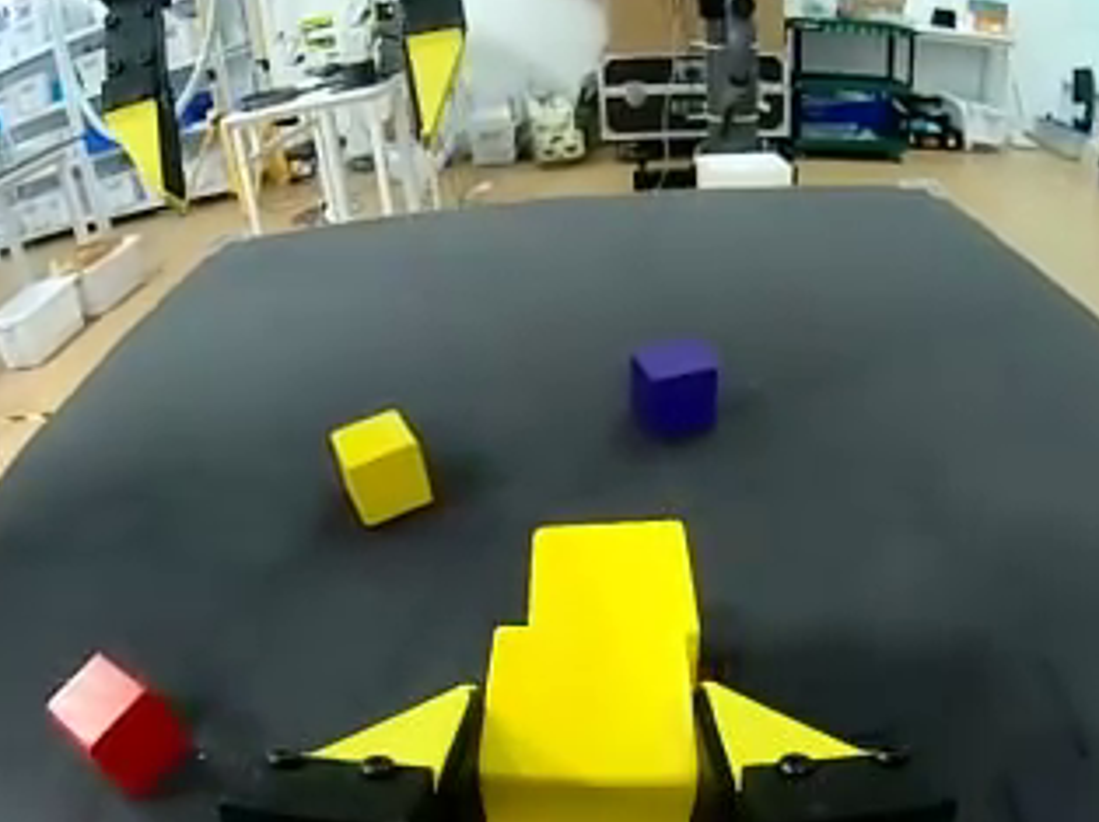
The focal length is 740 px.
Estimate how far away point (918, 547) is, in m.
0.256
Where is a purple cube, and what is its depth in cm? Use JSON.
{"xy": [670, 386], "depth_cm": 31.4}
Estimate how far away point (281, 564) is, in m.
0.268
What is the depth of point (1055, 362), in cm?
36.1
